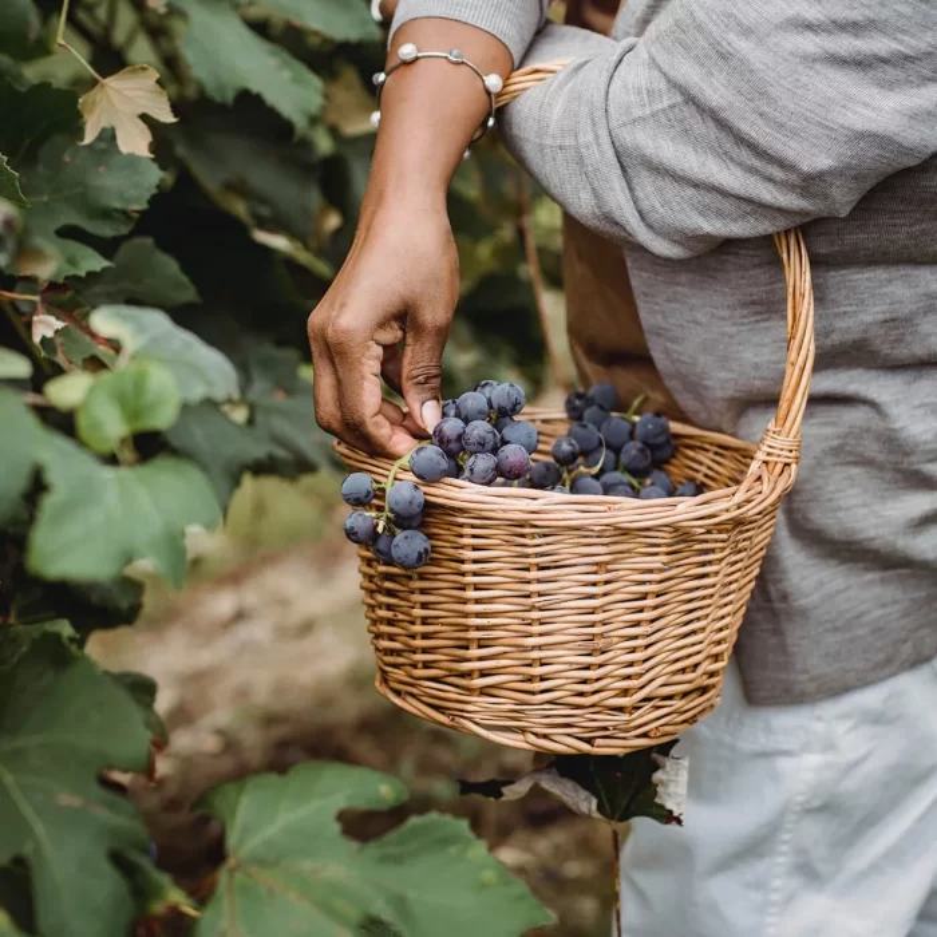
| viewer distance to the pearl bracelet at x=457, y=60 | 894 millimeters |
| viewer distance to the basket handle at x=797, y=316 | 844 millimeters |
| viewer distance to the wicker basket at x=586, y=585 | 812 millimeters |
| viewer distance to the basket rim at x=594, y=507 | 788 millimeters |
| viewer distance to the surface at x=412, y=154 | 865 millimeters |
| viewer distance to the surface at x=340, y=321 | 819 millimeters |
